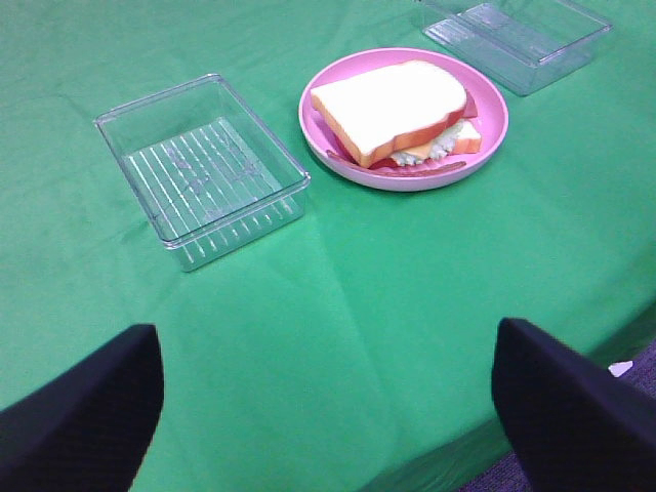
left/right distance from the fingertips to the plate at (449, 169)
Right: 11.8 centimetres

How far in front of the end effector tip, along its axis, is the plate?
34.9 centimetres

